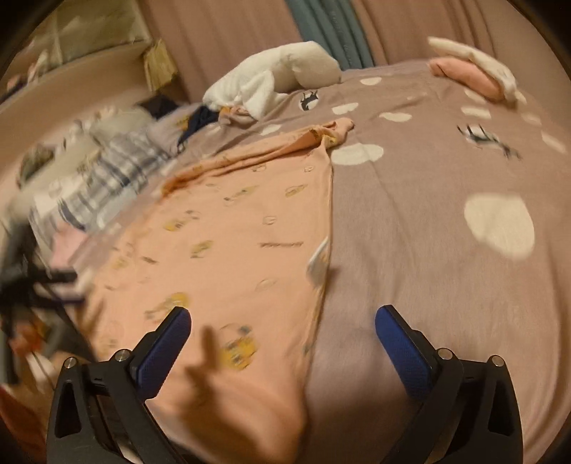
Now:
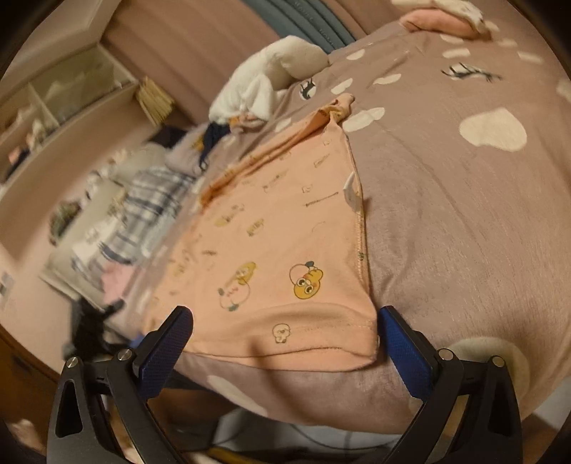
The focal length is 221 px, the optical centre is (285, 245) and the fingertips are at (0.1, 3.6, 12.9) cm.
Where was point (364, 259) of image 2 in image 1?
[307, 355]
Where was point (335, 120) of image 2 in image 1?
[325, 146]
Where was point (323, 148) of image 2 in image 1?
[302, 175]
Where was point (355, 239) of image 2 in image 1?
[304, 327]
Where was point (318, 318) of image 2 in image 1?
[240, 400]
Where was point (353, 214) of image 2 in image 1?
[311, 291]
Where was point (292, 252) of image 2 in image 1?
[231, 303]
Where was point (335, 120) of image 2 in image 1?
[325, 147]
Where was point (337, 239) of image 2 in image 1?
[284, 317]
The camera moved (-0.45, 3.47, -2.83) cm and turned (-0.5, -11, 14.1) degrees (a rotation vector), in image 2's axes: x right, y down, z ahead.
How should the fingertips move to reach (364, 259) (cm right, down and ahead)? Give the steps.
Match in image 1: (307, 355)
Lens distortion: small
With the camera's turn undone = (307, 355) rotated by (0.5, 11, -14.1) degrees = (378, 344)
Disparity in y = 344 - 259 = 85 px
Pixels from centre = 344 - 245 = 99 px
Depth = (focal length * move down - pixels from centre * move ahead) / disparity = (221 * 3.47 - 99 * (-2.83)) / 85 = (766.87 - (-280.17)) / 85 = 1047.04 / 85 = 12.3 cm
Right of the camera ≈ 4.7 cm
Down from the camera ≈ 0.8 cm
Offset = (right, down, depth) - fingertips = (4.7, 0.8, 12.3) - (0.1, 3.6, 12.9) = (4.6, -2.8, -0.6) cm
Between the fingers? no
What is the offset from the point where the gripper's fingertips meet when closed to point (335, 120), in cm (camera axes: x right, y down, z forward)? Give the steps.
Match in image 1: (325, 146)
Lens distortion: too large to triangulate
Depth by eye ≈ 26.5 cm
Right of the camera ≈ 7.0 cm
Down from the camera ≈ -17.3 cm
Offset = (right, down, depth) - fingertips = (7.0, -17.3, 26.5) - (0.1, 3.6, 12.9) = (6.9, -20.9, 13.6) cm
Between the fingers? no
